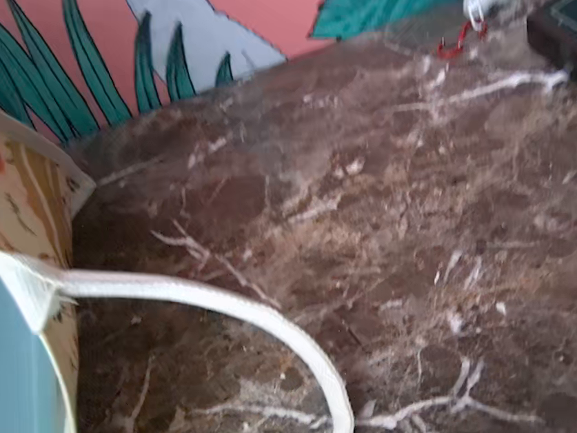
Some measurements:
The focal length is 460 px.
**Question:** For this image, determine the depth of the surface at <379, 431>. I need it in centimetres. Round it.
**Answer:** ~26 centimetres

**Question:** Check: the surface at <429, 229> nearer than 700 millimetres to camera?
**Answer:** yes

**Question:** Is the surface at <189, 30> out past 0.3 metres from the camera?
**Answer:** yes

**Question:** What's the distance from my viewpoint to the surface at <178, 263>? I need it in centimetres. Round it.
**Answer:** ~43 centimetres

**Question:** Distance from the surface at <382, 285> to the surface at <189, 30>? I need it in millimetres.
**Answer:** ~358 millimetres

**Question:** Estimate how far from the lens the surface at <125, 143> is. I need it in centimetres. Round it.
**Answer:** ~57 centimetres

